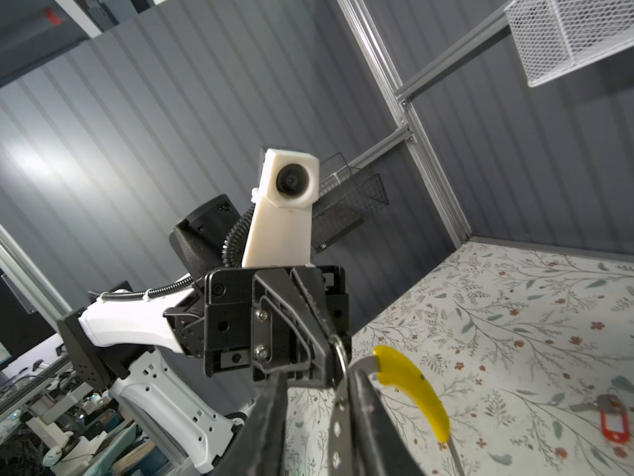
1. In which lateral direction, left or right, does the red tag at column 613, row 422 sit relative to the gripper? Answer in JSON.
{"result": "right"}
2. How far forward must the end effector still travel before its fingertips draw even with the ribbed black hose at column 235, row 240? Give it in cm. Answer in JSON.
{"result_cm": 12.7}
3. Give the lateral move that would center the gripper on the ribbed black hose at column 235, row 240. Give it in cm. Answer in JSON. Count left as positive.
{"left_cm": 6.4}
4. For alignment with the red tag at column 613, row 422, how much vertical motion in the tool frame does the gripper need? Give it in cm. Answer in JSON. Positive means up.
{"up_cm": -24.4}
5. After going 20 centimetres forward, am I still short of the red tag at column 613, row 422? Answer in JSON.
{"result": false}
